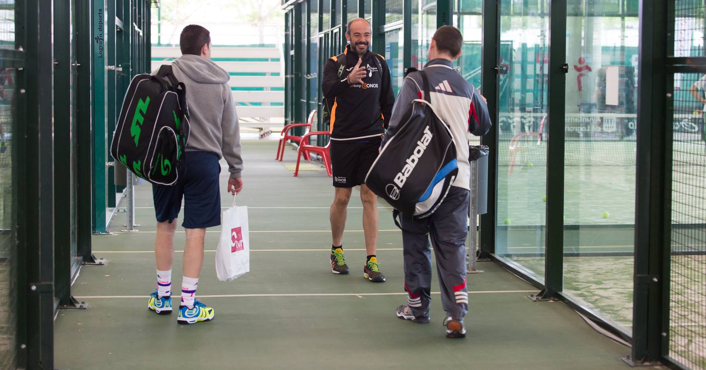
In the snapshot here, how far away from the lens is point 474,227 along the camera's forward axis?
5633mm

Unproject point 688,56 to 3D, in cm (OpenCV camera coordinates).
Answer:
(145, -56, 349)

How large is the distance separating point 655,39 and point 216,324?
258 cm

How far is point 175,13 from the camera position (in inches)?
1774

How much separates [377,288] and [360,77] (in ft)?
4.46

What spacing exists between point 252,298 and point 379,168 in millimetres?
1469

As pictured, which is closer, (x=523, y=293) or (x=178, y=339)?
(x=178, y=339)

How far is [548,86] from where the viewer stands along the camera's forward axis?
4848 millimetres

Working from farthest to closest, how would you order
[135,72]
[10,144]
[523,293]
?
[135,72], [523,293], [10,144]

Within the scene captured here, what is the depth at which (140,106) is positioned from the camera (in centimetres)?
395

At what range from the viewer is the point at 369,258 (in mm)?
5398

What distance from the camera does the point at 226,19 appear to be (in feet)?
151

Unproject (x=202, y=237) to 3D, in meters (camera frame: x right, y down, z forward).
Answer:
(-0.79, 0.27, 4.24)

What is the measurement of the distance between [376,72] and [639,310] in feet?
7.95

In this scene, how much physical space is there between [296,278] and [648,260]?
250 cm

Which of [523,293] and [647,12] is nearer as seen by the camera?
[647,12]

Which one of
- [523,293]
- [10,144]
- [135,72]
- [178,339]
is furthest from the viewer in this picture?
[135,72]

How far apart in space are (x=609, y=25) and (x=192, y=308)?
320 centimetres

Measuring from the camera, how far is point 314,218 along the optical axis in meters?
8.28

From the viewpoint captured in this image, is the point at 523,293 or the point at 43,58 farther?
the point at 523,293

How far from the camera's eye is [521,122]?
221 inches

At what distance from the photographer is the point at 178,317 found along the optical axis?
168 inches

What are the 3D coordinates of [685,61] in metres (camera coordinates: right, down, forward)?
(1.42, -0.53, 3.44)
